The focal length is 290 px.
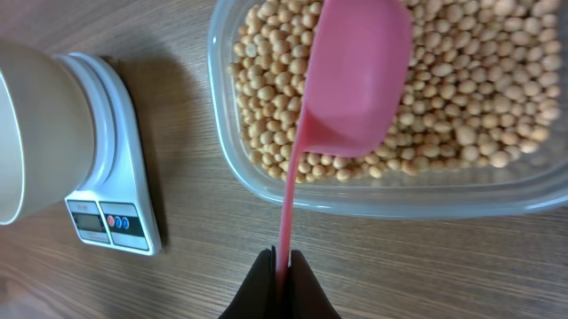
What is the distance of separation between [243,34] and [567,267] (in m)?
0.206

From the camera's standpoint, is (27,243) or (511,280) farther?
(27,243)

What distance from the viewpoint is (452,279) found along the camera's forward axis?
178 millimetres

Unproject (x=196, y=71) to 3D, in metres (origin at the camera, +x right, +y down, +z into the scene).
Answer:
(-0.076, -0.076, 0.248)

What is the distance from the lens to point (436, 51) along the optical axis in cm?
13.1

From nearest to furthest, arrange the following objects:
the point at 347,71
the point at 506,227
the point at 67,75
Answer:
the point at 347,71, the point at 506,227, the point at 67,75

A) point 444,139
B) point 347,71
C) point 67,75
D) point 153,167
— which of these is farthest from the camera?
point 153,167

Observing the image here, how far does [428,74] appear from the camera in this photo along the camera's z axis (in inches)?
5.19

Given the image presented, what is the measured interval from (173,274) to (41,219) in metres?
0.307

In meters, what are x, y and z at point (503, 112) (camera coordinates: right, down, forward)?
(0.093, -0.020, 0.122)

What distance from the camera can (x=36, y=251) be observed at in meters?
0.484

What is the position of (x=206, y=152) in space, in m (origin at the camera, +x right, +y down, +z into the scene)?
(-0.069, -0.006, 0.258)

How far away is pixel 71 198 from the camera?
34.7cm

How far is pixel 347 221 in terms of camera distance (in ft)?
0.672

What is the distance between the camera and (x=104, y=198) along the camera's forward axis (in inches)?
12.27

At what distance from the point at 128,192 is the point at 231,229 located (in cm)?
11.8

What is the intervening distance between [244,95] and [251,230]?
0.446ft

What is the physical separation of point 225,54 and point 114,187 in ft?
0.739

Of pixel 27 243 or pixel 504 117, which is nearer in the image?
pixel 504 117

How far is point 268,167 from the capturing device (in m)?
0.152

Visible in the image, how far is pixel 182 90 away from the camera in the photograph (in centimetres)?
25.9

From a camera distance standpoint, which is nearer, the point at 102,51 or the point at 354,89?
the point at 354,89

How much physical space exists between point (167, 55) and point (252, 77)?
6.17 inches
